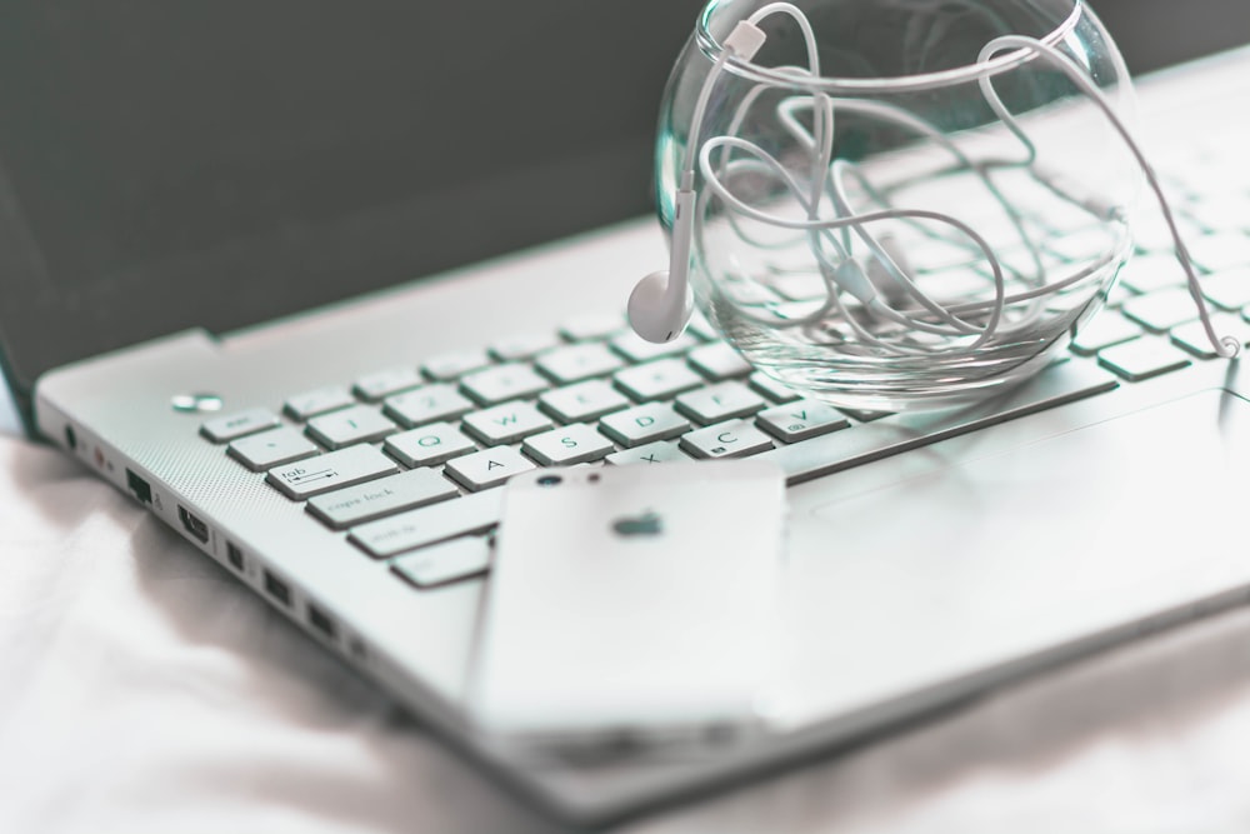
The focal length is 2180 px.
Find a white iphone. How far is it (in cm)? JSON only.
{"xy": [630, 603], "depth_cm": 48.2}
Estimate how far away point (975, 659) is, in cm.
47.6
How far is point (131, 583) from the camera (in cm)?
57.1
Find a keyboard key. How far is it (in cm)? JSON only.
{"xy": [936, 424], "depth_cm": 57.2}
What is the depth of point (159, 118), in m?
0.65
